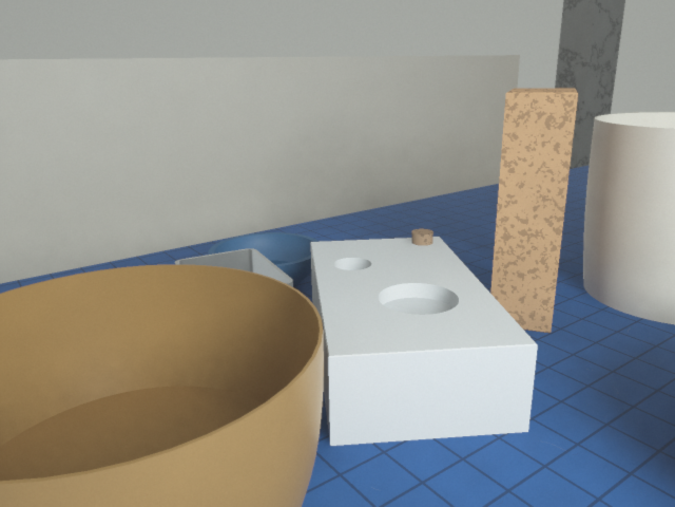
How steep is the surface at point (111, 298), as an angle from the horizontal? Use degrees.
89
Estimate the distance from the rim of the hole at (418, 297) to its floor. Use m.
0.009
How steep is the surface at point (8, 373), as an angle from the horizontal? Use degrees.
83
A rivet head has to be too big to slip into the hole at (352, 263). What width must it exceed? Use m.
0.025
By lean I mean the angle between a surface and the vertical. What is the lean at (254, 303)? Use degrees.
1
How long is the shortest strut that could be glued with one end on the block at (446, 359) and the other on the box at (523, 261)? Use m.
0.021
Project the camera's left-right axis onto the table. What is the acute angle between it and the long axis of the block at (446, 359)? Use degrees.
85
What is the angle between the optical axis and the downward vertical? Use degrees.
72
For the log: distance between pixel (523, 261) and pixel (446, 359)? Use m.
0.133
